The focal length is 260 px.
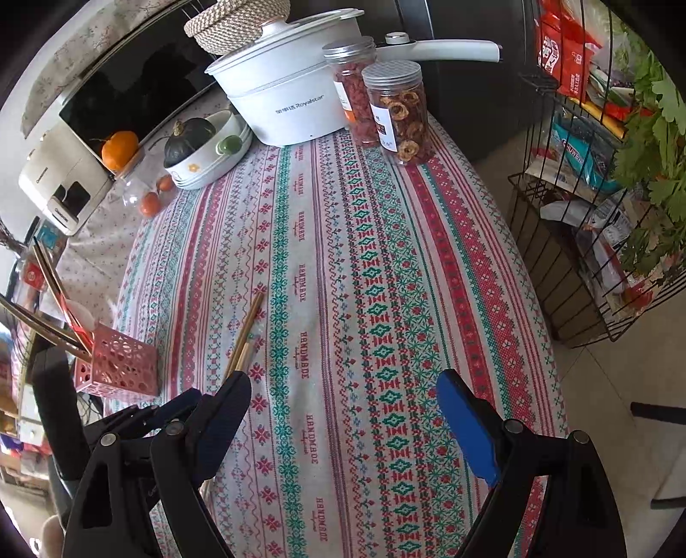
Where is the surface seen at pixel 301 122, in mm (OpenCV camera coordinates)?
(-57, -238, 288)

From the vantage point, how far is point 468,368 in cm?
17.3

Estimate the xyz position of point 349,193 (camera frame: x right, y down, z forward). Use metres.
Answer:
(0.005, -0.119, 0.275)

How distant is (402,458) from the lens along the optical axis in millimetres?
163

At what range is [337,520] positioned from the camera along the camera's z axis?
0.498 ft

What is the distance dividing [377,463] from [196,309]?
253mm

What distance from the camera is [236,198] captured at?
0.334 m

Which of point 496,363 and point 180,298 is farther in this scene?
point 180,298

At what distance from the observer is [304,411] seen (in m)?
0.199

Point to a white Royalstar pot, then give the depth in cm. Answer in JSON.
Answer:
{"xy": [292, 103], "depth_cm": 25.8}

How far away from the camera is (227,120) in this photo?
0.327 metres

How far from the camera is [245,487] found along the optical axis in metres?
0.182

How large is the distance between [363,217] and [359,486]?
0.243m

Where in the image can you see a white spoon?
[82, 313]

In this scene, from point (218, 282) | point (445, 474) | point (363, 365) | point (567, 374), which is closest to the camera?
point (445, 474)

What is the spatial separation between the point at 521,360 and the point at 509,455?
13.0 centimetres

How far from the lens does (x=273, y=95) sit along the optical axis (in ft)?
0.800

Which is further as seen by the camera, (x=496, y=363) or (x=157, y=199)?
(x=157, y=199)

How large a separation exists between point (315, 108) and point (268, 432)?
0.365 meters
